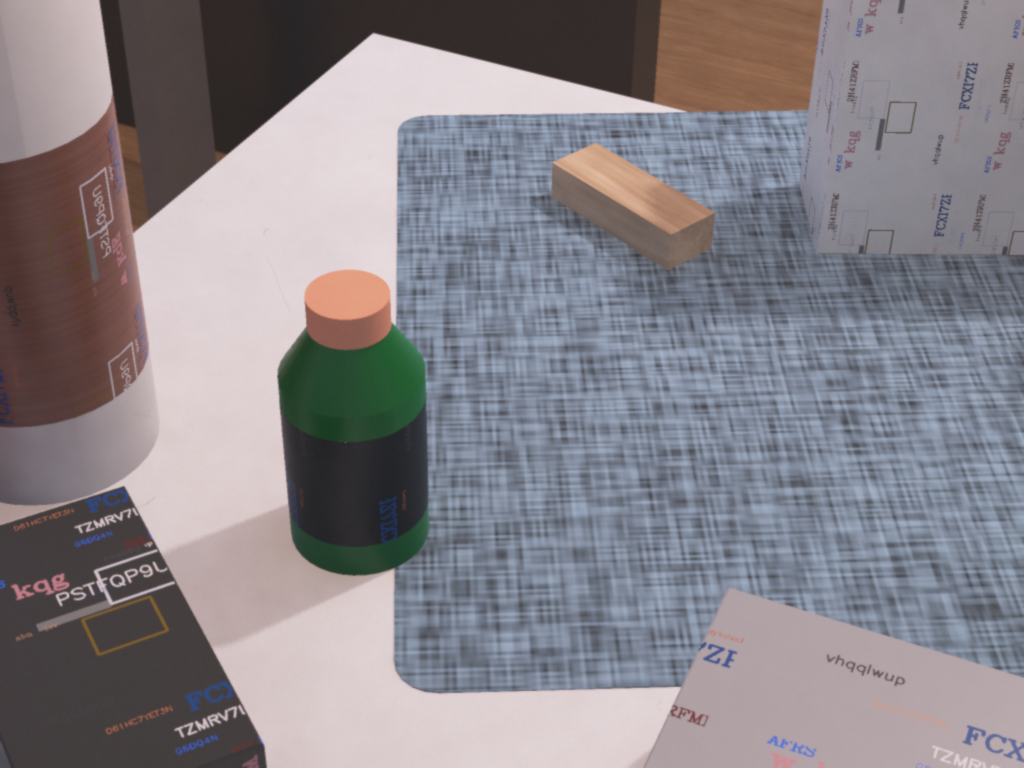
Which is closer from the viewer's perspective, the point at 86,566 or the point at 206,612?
the point at 86,566

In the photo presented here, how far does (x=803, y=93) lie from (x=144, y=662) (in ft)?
6.671

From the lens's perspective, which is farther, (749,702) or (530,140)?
(530,140)

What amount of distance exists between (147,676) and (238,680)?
0.107 m

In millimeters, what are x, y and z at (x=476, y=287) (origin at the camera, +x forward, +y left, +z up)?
(810, 16, 44)

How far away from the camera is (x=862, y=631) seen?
1.857 feet

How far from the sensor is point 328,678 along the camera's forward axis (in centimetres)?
62.4

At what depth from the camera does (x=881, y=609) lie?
653 mm

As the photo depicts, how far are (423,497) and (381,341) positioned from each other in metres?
0.074

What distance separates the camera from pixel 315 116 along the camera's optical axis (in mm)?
931

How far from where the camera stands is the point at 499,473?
0.710 m

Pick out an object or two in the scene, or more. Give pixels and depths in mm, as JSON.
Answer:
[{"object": "block", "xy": [633, 206], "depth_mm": 829}]

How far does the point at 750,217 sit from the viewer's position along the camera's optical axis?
0.859m

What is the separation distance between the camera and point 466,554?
67.3 cm

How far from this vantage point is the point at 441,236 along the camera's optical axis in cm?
84.3

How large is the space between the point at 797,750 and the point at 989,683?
6.9 cm

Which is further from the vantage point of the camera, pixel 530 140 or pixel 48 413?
pixel 530 140

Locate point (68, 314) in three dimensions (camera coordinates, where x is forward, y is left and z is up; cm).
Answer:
(64.5, 16.2, 2.5)
